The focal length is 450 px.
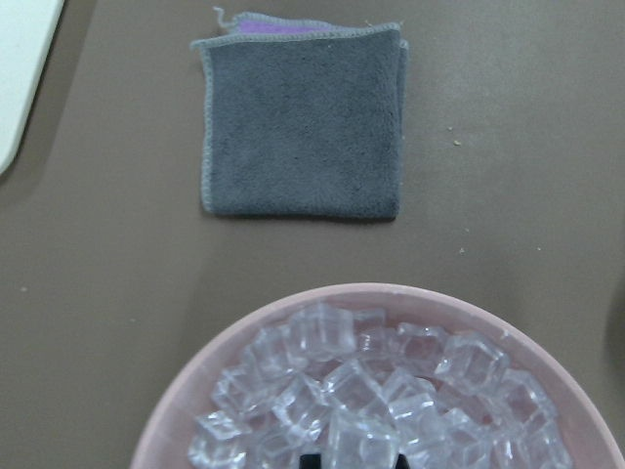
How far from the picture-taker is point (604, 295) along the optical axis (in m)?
0.273

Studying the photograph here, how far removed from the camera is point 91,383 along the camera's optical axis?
0.924 feet

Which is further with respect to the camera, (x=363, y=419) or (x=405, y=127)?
(x=405, y=127)

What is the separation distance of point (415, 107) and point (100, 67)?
0.214m

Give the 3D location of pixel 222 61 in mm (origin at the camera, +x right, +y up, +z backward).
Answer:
(-60, 112, -295)

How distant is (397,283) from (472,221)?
0.061 metres

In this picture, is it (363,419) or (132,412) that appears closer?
(363,419)

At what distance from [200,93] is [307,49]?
0.250 ft

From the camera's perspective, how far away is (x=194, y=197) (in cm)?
29.3

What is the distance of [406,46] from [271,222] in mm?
143

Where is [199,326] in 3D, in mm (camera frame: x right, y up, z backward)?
(-71, -59, -283)

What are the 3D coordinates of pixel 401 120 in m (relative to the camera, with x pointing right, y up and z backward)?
(0.056, 0.072, -0.287)

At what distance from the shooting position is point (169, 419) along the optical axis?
0.621 ft

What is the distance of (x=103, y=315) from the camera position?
0.941 ft

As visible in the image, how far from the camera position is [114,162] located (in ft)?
0.980

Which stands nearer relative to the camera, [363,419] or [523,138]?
[363,419]

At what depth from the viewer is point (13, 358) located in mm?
286

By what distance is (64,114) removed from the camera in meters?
0.304

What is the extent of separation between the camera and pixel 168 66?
305 millimetres

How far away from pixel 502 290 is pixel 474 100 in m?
0.123

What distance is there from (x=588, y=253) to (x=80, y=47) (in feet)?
1.178
